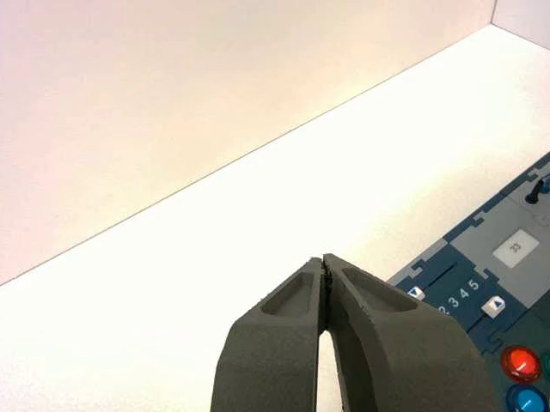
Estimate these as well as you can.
depth of point column 202, row 74	54.8 centimeters
farther from lens, point column 64, row 222 or point column 458, row 238	Point column 64, row 222
point column 398, row 235 camera distance	52.3 centimeters
more distant of point column 12, row 68 / point column 168, row 148	Point column 168, row 148
estimated 3D distance, point column 458, row 238 to point column 216, row 316	32.1 centimeters
point column 168, row 148 ↔ point column 12, row 68 distance	22.0 centimeters
depth reading for point column 216, row 316	50.3 centimeters
